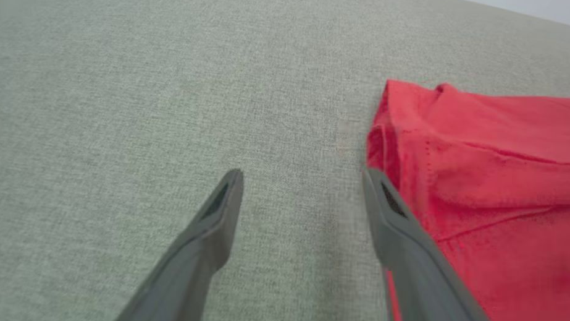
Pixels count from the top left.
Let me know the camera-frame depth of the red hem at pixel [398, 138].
146 mm.
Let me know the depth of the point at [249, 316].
114 mm.
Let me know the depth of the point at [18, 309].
109 mm.
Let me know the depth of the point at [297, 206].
136 mm.
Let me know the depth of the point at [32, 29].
200 mm.
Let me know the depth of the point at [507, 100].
184 mm.
